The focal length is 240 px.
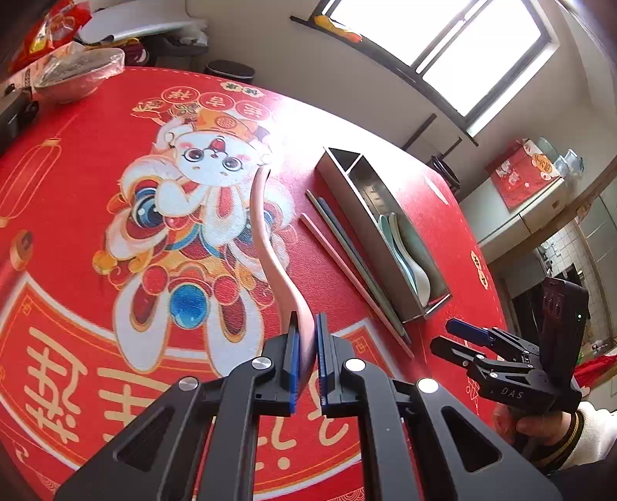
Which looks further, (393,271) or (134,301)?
(393,271)

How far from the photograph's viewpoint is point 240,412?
0.170ft

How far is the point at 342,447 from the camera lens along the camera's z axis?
16.4 cm

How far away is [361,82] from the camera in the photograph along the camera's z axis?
1.05 metres

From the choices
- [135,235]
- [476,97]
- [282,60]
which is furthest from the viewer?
[476,97]

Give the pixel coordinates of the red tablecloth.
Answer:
[76,162]

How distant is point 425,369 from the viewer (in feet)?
0.84

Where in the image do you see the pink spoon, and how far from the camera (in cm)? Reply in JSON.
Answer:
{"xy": [273, 264], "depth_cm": 13.6}

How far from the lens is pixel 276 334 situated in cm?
20.1

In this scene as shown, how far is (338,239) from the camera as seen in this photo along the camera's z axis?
0.30m

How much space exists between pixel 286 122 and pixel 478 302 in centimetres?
55.3

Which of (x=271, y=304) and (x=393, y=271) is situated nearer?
(x=271, y=304)

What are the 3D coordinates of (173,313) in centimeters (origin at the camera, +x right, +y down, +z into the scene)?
(-10.9, 5.1, 16.7)

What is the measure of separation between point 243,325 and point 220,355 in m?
0.03

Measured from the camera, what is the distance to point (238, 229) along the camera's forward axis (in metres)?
0.24

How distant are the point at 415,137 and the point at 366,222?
56.74 inches

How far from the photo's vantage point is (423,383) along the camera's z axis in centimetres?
6.2

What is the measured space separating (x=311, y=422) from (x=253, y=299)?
0.408 feet

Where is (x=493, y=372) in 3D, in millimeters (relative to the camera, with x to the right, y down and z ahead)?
(143, 93, 125)

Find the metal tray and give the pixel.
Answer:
(390, 247)
